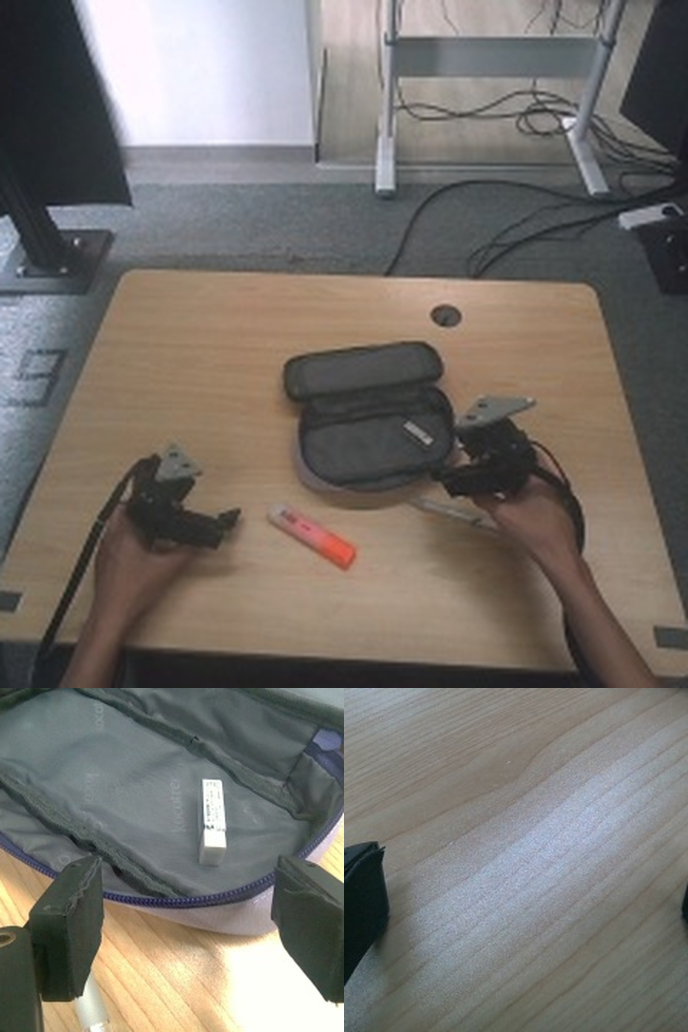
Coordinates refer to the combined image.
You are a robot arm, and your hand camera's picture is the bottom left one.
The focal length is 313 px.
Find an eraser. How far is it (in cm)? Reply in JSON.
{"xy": [212, 822], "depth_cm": 15.0}
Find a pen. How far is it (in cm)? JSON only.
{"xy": [92, 1012], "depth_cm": 13.4}
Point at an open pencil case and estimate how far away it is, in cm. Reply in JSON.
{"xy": [95, 767], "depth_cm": 18.7}
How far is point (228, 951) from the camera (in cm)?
14.9
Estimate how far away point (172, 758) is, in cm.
19.3
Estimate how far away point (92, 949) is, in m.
0.084
